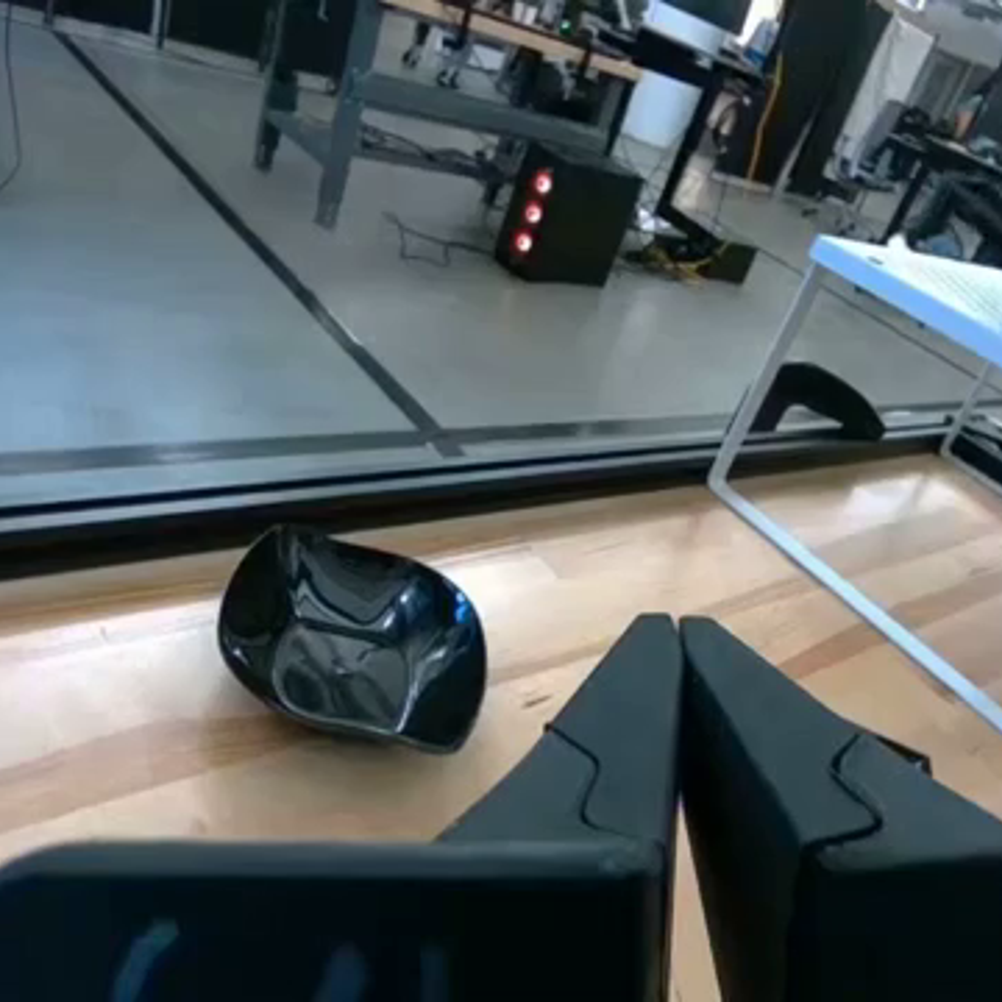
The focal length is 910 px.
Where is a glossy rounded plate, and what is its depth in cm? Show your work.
Position in the image: (349, 635)
Edge pixels: (223, 603), (485, 677)
Span in pixels = √((485 − 223)² + (677 − 603)²) = 272 px
True span ≈ 8.5 cm
Distance from the camera = focal length × true span ÷ span in pixels = 910 × 8.5 ÷ 272 = 28.4 cm
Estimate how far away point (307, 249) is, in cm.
308.9
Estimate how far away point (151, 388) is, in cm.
203.5
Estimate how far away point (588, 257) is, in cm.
373.5
